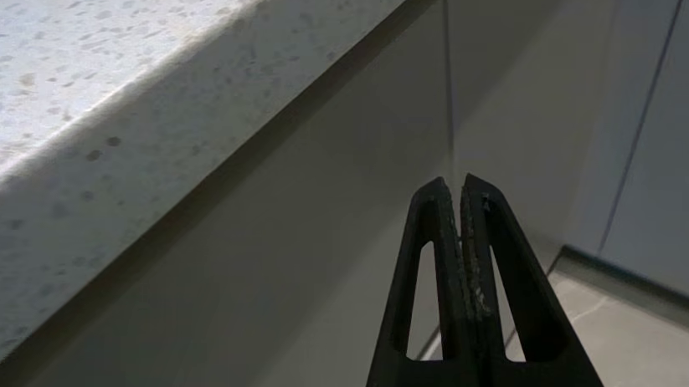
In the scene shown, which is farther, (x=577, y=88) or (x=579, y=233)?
(x=579, y=233)

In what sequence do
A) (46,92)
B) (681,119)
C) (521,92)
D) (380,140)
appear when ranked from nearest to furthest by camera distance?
(46,92), (380,140), (521,92), (681,119)

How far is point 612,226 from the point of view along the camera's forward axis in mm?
825

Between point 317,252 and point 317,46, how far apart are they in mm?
120

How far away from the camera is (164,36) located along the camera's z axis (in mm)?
168

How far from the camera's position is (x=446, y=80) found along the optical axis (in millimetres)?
325

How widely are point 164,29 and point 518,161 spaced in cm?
39.0

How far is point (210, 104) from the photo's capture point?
17.6cm

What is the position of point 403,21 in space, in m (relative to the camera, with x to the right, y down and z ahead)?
(0.029, -0.085, 0.268)

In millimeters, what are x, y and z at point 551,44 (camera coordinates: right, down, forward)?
(173, -125, 442)

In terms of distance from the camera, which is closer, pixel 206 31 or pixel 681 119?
pixel 206 31

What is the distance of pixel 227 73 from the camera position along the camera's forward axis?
0.177 metres

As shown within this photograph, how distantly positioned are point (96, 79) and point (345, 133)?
0.128 meters

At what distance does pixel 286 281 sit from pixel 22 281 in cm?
13.9

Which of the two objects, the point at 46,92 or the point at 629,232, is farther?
the point at 629,232

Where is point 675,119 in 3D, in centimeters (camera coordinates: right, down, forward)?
(40.7, -9.3, 62.9)

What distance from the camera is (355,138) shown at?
275 mm

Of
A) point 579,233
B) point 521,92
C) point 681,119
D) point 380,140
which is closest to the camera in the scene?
point 380,140

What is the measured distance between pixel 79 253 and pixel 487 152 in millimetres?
328

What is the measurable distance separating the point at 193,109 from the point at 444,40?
17.8 cm

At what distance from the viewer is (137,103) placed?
157 millimetres

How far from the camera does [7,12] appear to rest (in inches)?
7.54

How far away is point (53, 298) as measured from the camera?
0.157 meters
